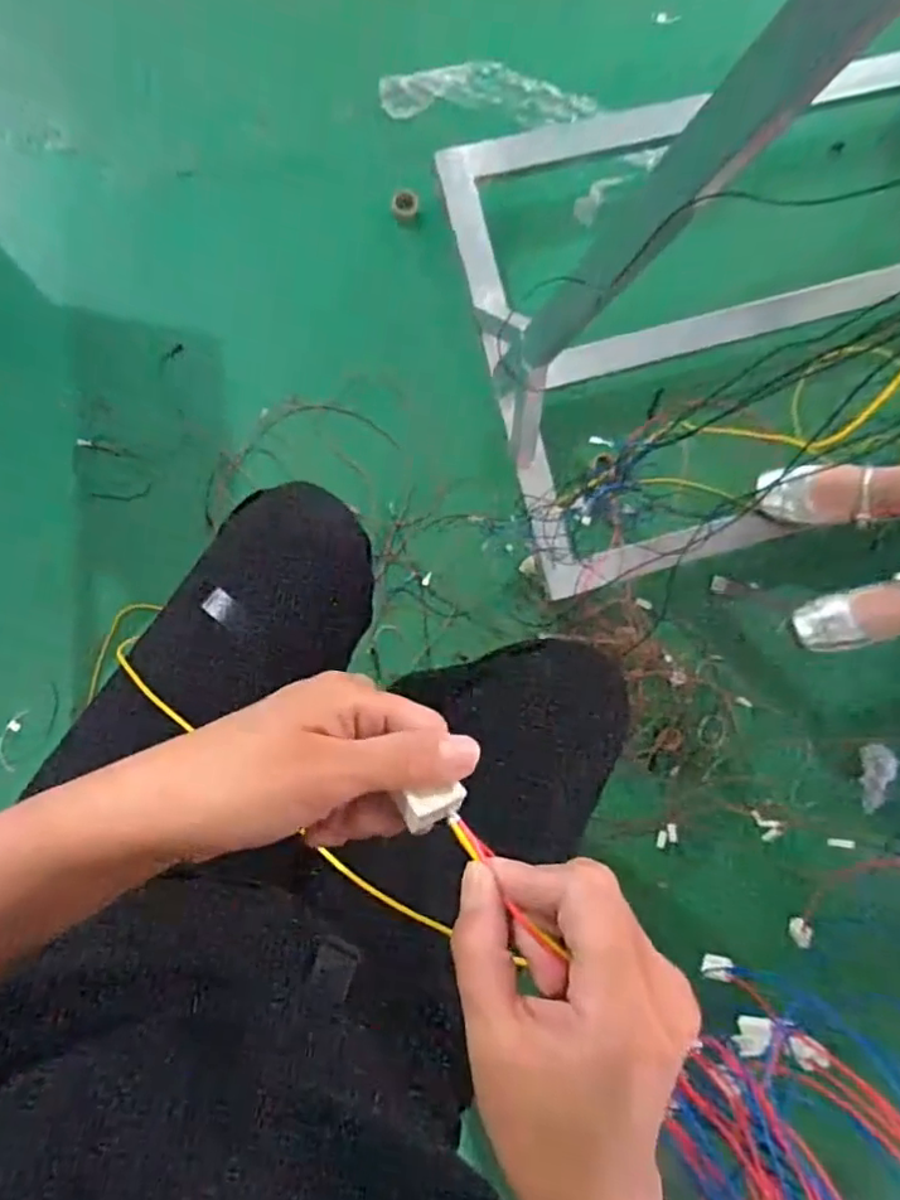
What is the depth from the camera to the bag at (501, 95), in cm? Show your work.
Edge pixels: (377, 91), (598, 103)
True span parallel to the image plane ~ 33.6 cm
Span in the image = sqrt((598 - 377)**2 + (103 - 91)**2) = 221 px
Focal length ~ 700 px
Distance = focal length * true span / span in the image = 700 * 33.6 / 221 = 106.4 cm
